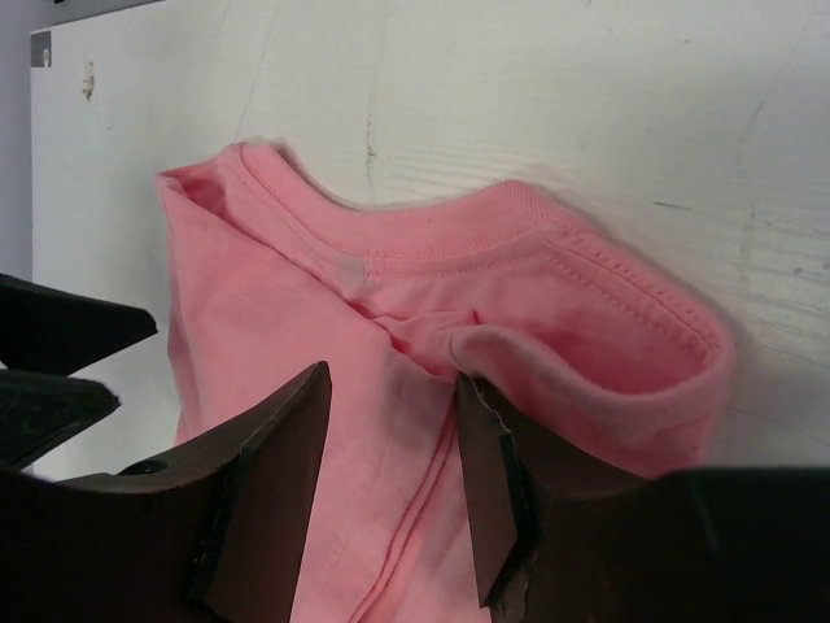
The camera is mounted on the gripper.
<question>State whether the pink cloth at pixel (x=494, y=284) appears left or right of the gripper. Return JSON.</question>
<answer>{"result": "right"}</answer>
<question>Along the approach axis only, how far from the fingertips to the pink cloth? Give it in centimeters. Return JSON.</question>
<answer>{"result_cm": 1.3}</answer>
